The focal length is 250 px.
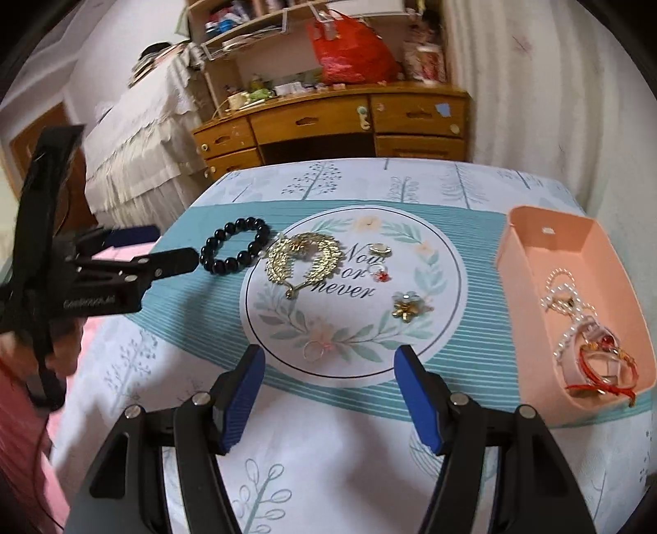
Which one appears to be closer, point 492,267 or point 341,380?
point 341,380

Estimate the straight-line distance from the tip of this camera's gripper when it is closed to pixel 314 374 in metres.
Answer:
0.045

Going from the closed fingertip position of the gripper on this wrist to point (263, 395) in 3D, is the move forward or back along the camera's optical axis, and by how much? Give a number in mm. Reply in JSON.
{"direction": "forward", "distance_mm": 30}

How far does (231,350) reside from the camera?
188mm

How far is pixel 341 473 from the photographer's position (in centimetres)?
11.7

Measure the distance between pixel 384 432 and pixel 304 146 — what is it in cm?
102.6

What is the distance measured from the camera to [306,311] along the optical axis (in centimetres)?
20.0

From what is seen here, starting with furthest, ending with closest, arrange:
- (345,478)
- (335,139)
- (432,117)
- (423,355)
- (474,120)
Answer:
(335,139)
(432,117)
(474,120)
(423,355)
(345,478)

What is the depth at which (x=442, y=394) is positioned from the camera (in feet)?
0.249

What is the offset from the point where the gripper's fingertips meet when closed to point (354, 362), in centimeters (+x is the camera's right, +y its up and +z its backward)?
(1.6, -1.8, -3.5)

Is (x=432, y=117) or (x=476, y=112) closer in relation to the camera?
(x=476, y=112)

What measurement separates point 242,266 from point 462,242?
225 mm

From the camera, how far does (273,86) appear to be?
111.4 centimetres

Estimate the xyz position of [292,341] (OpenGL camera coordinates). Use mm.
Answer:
(-28, -44, -185)

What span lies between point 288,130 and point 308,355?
0.954 meters

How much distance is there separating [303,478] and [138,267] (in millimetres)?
161

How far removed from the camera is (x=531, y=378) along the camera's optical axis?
0.108 meters

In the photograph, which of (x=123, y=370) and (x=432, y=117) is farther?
(x=432, y=117)

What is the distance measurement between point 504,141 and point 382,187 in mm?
414

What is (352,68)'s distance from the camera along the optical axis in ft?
2.342

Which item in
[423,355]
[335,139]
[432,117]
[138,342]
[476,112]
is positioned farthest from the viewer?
[335,139]

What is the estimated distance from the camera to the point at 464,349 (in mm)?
153

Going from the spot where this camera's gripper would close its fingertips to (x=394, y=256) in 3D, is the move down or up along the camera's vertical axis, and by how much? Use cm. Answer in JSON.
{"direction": "up", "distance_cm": 6.0}

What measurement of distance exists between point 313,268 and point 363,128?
78.8cm

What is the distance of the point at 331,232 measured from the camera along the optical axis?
0.857 ft

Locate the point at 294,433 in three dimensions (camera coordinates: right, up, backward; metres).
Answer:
(-0.022, -0.096, -0.138)

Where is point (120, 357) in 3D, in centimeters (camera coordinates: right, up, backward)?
(-23.8, -8.5, -20.2)
